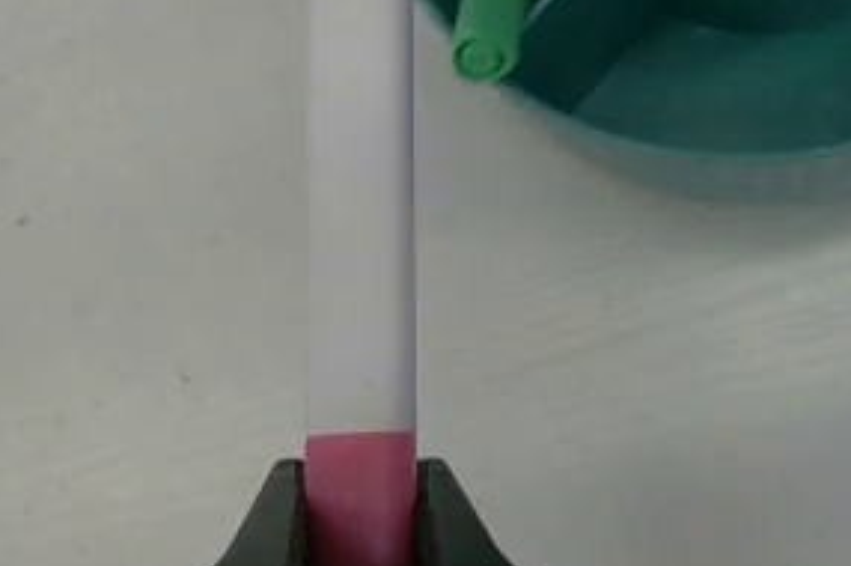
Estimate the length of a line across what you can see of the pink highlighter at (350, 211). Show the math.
True size ≈ 1.1 cm
Opposite edges: (310, 211), (412, 211)
Size in the image = 412 − 310 = 102 px
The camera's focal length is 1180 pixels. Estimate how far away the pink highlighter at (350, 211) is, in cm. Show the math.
Depth = focal length × true size ÷ size in the image = 1180 × 1.1 ÷ 102 = 12.7 cm
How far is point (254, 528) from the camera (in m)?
0.121
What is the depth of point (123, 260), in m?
0.351
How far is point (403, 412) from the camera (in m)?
0.127
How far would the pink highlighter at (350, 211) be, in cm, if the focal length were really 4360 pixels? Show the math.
Depth = focal length × true size ÷ size in the image = 4360 × 1.1 ÷ 102 = 47.0 cm
